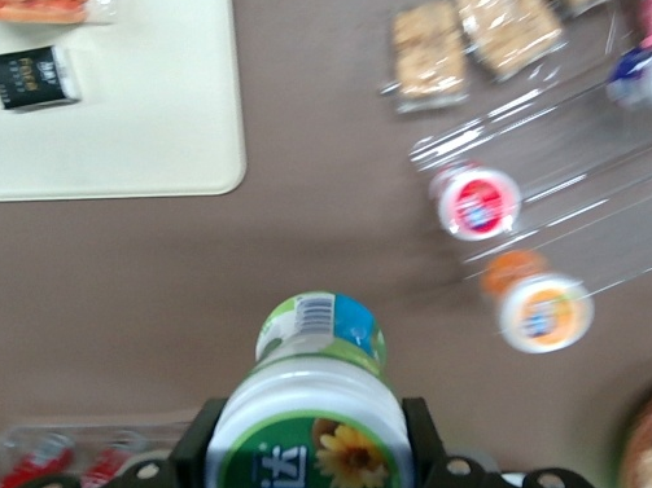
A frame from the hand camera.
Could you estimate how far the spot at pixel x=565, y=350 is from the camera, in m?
0.58
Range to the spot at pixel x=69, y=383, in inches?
26
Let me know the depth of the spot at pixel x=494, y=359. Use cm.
59
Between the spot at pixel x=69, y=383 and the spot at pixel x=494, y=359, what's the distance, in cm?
54
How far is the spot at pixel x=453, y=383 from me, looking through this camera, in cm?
61
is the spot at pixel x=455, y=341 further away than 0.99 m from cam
nope
